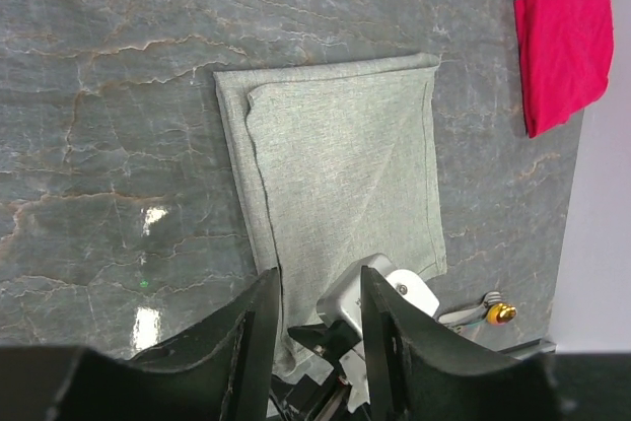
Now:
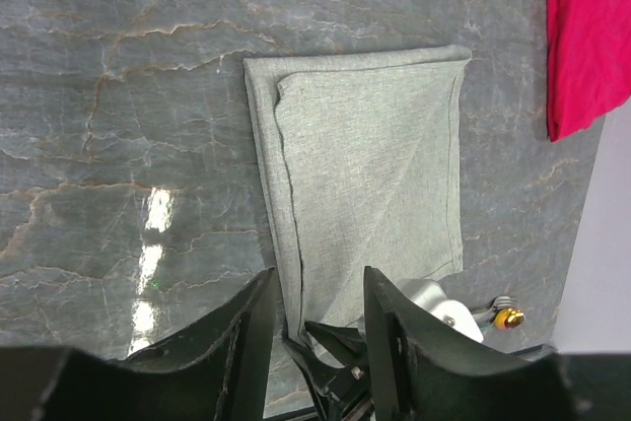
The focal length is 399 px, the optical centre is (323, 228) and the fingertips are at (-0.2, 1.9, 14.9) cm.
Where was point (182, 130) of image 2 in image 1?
[159, 140]
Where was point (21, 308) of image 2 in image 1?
[8, 317]
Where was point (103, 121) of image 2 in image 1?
[82, 134]
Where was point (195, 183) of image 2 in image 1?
[174, 190]
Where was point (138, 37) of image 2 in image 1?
[112, 53]
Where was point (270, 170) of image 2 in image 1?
[243, 178]
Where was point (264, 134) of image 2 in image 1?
[236, 143]
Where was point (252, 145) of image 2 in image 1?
[227, 153]
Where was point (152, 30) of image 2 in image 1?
[125, 47]
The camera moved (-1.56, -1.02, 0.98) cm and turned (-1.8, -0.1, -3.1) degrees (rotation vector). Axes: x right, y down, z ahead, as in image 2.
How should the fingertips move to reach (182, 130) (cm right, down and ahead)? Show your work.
Same point in image 1: (159, 140)
Lens distortion: small
Without the rotation = (159, 140) rotated by (1.8, 0.1, 3.1) degrees = (164, 118)
Disparity in x = 164 - 182 = -18 px
Pixels from centre = 164 - 323 = -159 px
Depth = (focal length · move right - pixels from centre · move ahead) / disparity = (399 · (-1.56) - (-159) · 0.98) / (-18) = (-622.44 - (-155.82)) / (-18) = -466.62 / (-18) = 25.9 cm
Right of the camera = (x - centre x) · depth / focal length = (182 - 323) · 25.9 / 399 = -9.2 cm
Down from the camera = (y - centre y) · depth / focal length = (130 - 228) · 25.9 / 399 = -6.4 cm
Offset = (right, down, depth) - fingertips = (-9.2, -6.4, 25.9) - (-0.2, 1.9, 14.9) = (-9.0, -8.3, 11.0) cm
Between the fingers? no
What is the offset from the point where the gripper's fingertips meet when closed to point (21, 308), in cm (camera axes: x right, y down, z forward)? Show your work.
Same point in image 1: (8, 317)
Lens distortion: small
Without the rotation = (8, 317) rotated by (1.8, 0.1, 3.1) degrees = (7, 287)
Disparity in y = 287 - 308 = -21 px
Pixels from centre = 287 - 228 = 59 px
Depth = (focal length · move down - pixels from centre · move ahead) / disparity = (399 · (-1.02) - 59 · 0.98) / (-21) = (-406.98 - 57.82) / (-21) = -464.8 / (-21) = 22.1 cm
Right of the camera ≈ -16.9 cm
Down from the camera ≈ 4.5 cm
Offset = (right, down, depth) - fingertips = (-16.9, 4.5, 22.1) - (-0.2, 1.9, 14.9) = (-16.7, 2.6, 7.2) cm
Between the fingers? no
